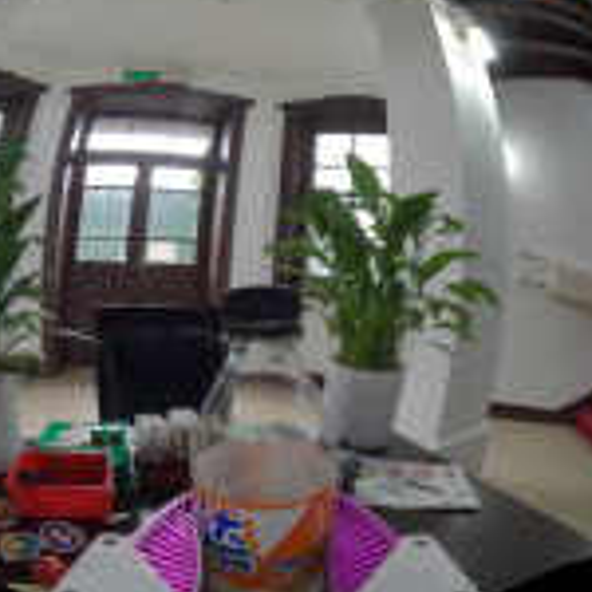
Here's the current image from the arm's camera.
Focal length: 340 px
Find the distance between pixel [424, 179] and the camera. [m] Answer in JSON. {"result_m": 1.36}
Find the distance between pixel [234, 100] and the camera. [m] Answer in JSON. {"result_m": 3.15}
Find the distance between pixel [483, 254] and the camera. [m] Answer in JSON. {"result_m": 1.26}
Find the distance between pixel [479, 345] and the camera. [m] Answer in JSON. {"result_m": 1.29}
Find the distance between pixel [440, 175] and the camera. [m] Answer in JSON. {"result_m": 1.29}
